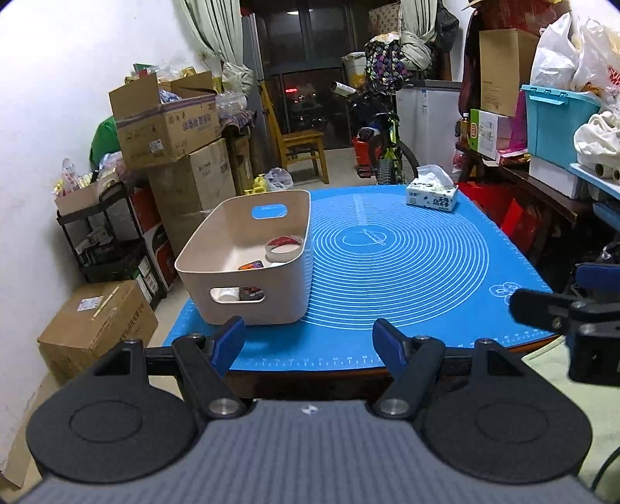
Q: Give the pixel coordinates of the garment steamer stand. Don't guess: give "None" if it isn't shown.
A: None
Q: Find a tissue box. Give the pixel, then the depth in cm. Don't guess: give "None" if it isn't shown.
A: <432, 198>, 70.4 centimetres
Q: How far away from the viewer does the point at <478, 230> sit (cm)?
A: ~59.7 centimetres.
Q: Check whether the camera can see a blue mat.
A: Yes.
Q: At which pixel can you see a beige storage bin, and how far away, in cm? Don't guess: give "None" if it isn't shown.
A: <248, 306>, 40.6 centimetres
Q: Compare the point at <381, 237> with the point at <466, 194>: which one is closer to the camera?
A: The point at <381, 237>.
